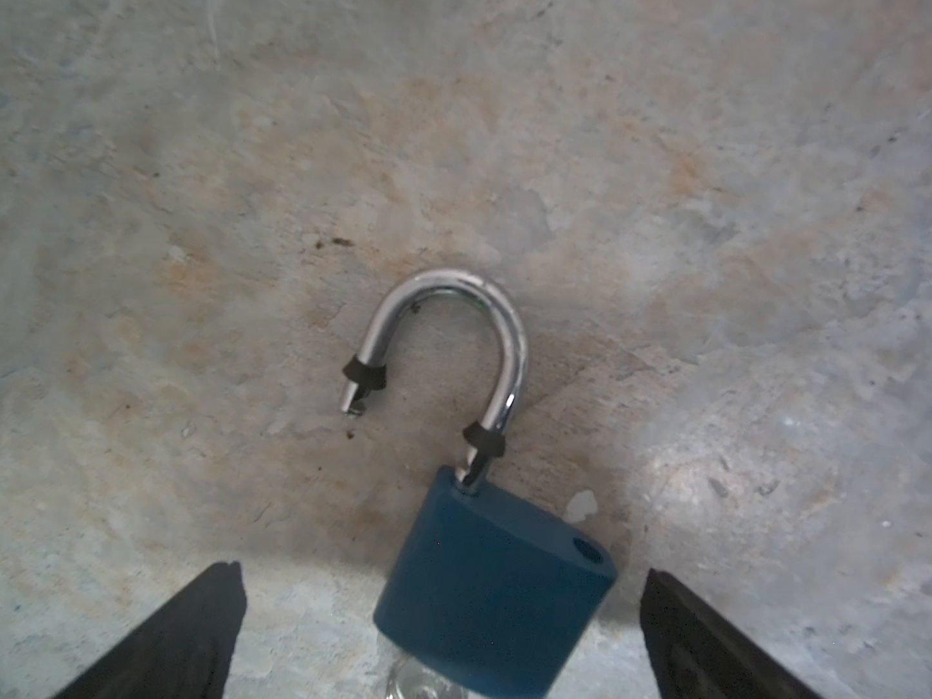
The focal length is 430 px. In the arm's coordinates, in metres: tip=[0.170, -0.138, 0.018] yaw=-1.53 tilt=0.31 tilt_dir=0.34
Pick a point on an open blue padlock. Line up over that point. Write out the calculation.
Open blue padlock: at (494, 601)
Where the gripper would land: (439, 578)
Gap right in the picture ≈ 0.012 m
Gap up in the picture ≈ -0.003 m
Picture right, in the arm's axes = (cos(yaw), sin(yaw)) = (cos(-1.53), sin(-1.53)) = (0.041, -0.999)
Picture up, in the arm's axes = (-sin(yaw), cos(yaw)) = (0.999, 0.041)
Move = gap right * picture right + gap up * picture up = 0.012 * (0.041, -0.999) + (-0.003) * (0.999, 0.041) = (-0.003, -0.012) m
New position = tip + move = (0.170, -0.138) + (-0.003, -0.012) = (0.167, -0.150) m
Distance to move = sqrt((-0.003)^2 + (-0.012)^2) = 0.012 m
Lined up before moving (within 0.02 m)? 0.012 < 0.02, so yes
